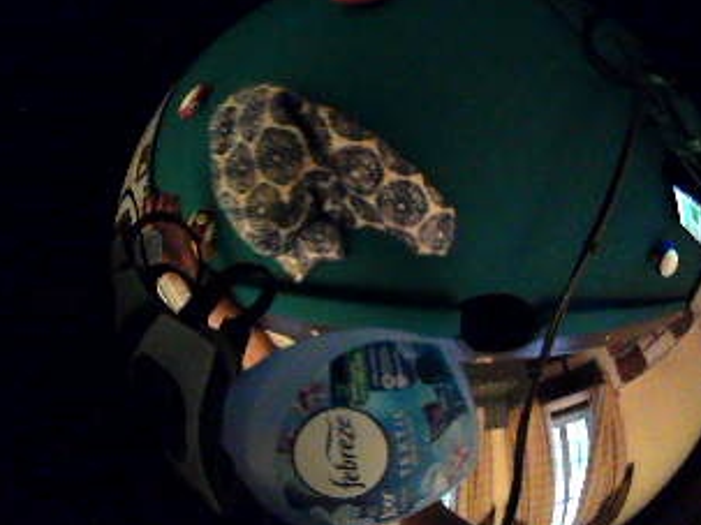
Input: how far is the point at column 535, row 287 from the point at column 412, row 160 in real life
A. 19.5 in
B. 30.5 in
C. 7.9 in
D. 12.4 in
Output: C
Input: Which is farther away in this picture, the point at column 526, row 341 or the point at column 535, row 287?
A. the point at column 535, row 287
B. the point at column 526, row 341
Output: B
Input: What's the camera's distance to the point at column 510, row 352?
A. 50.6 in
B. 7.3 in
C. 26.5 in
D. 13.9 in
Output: B
